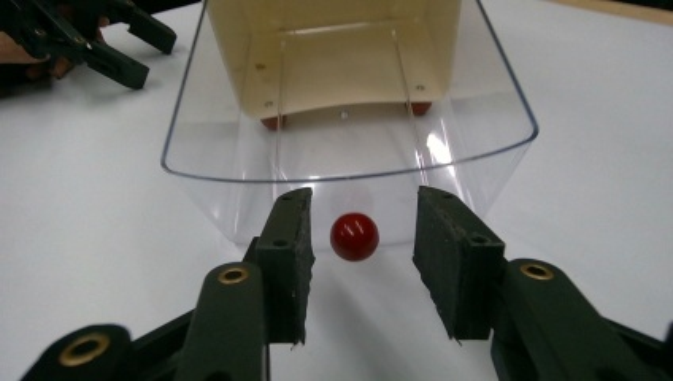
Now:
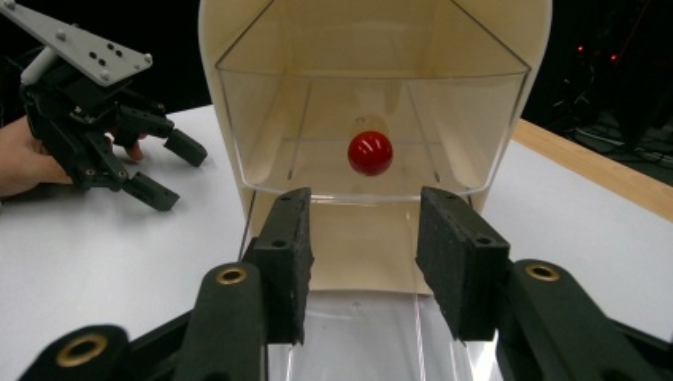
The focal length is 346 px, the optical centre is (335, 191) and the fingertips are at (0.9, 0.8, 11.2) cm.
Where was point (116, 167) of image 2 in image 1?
[71, 33]
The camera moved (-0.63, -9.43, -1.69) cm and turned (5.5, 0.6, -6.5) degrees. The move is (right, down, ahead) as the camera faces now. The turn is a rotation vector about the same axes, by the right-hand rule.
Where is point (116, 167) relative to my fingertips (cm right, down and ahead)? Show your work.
In image 1: (71, 33)
Lens distortion: small
Corrected for the turn = (71, 33) rotated by (-5.5, -0.6, 6.5) degrees = (94, 43)
Disparity in y = 43 - 167 = -124 px
Pixels from centre = 43 - 191 = -148 px
Depth = (focal length · move down - pixels from centre · move ahead) / disparity = (346 · (-9.43) - (-148) · (-1.69)) / (-124) = (-3262.78 - 250.12) / (-124) = -3512.9 / (-124) = 28.3 cm
Right of the camera ≈ -18.1 cm
Down from the camera ≈ -2.0 cm
From the fingertips = (right, down, depth) - fingertips = (-18.1, -2.0, 28.3) - (0.9, 0.8, 11.2) = (-19.0, -2.8, 17.1) cm
Between the fingers? no
